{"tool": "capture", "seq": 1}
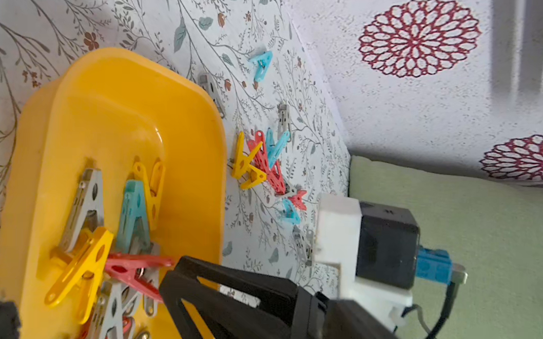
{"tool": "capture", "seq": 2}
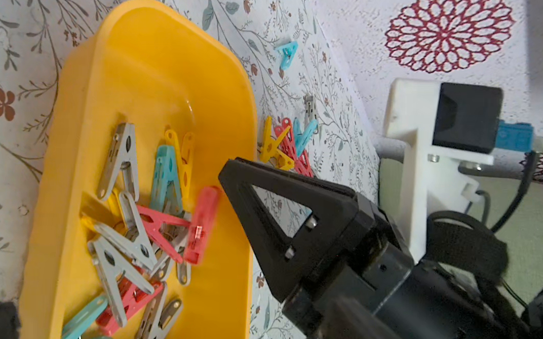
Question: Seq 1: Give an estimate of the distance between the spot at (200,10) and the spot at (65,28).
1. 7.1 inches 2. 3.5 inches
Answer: 1

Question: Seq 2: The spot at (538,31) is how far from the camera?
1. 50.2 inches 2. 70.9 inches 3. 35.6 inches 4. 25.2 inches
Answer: 4

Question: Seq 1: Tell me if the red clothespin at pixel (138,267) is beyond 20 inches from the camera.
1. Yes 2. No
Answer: 2

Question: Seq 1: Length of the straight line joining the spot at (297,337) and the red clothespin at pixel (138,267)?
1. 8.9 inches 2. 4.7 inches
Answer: 2

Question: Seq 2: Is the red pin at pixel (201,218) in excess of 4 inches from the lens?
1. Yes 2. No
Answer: 1

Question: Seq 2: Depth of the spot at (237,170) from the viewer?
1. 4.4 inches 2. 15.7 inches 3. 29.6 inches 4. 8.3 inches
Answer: 4

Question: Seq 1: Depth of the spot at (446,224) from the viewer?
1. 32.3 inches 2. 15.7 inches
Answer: 1

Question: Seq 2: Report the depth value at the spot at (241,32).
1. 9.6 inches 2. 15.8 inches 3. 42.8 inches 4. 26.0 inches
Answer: 2

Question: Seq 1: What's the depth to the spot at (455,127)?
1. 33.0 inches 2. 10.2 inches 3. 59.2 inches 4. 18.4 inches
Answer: 1

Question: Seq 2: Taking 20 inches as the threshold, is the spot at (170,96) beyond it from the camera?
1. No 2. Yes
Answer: 1

